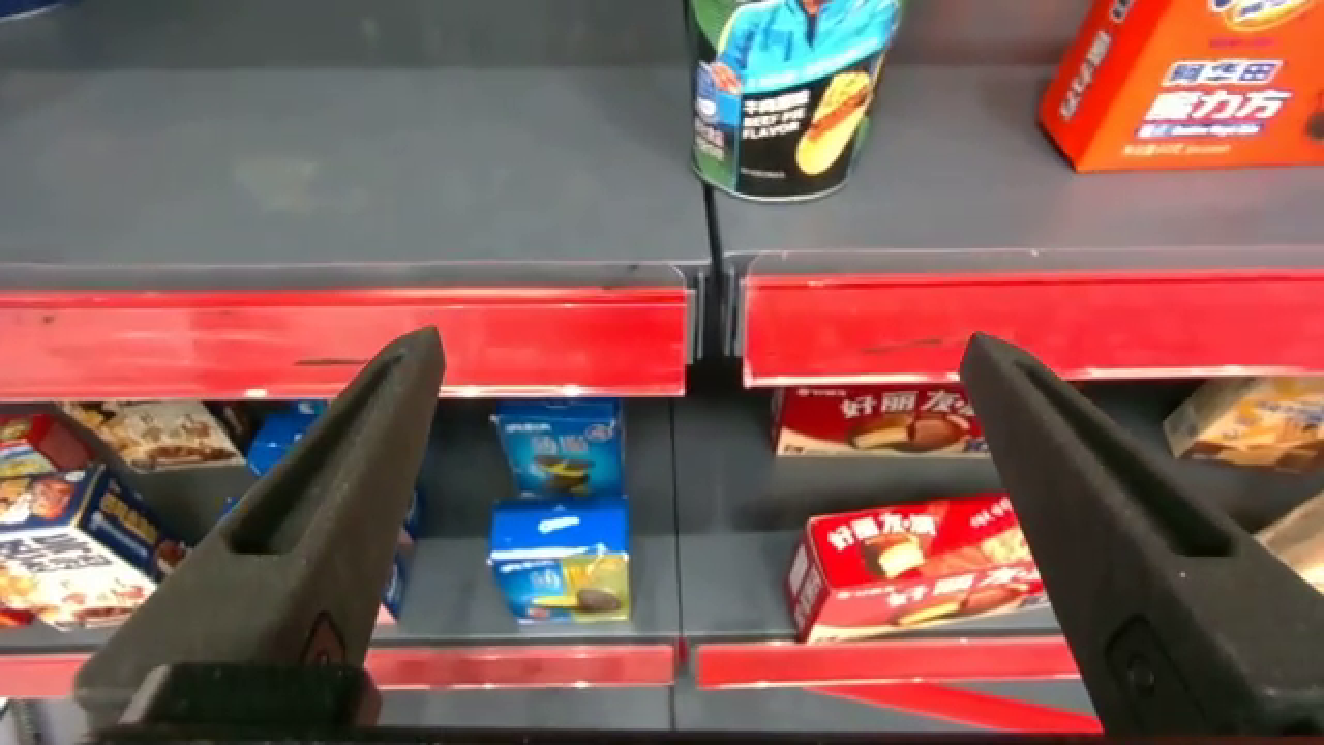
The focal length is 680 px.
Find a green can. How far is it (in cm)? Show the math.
Location: (799, 94)
Endpoints: (694, 101), (871, 101)
Size in the image = 871 - 694 = 177 px
True size ≈ 6.2 cm
Distance = focal length × true size / size in the image = 680 × 6.2 / 177 = 23.8 cm
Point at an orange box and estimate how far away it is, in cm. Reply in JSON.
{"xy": [1200, 85], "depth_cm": 24.0}
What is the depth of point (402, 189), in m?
0.265
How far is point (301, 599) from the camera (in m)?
0.072
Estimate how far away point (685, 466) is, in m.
0.661
